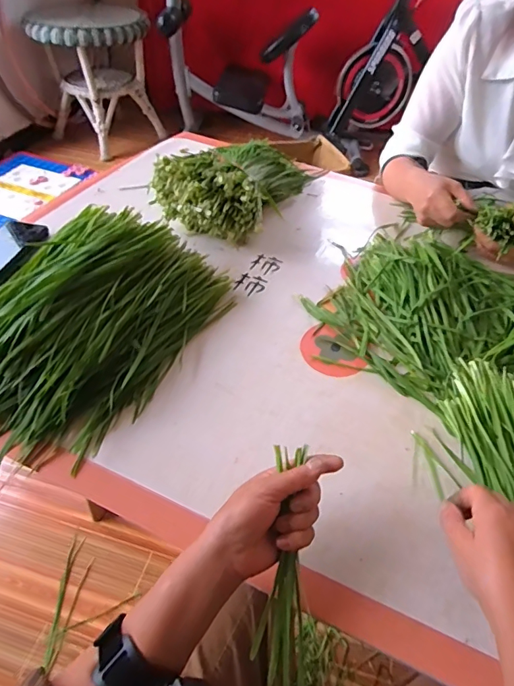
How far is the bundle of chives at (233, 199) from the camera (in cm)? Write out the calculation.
Endpoints: (155, 202), (316, 176)
True span ≈ 29.6 cm
Span in the image = √((316 - 155)² + (202 - 176)²) = 163 px
Focal length ≈ 440 px
Distance from the camera = focal length × true span / span in the image = 440 × 29.6 / 163 = 79.9 cm
